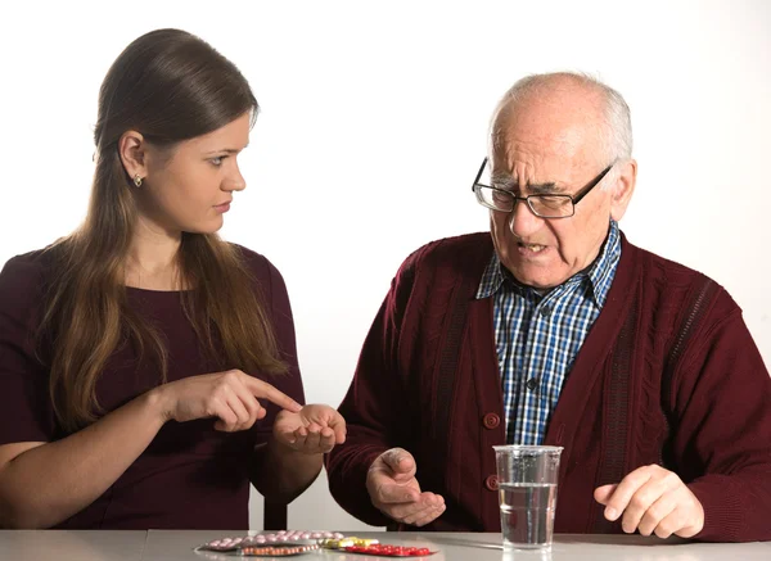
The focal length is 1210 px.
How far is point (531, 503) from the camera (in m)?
1.798
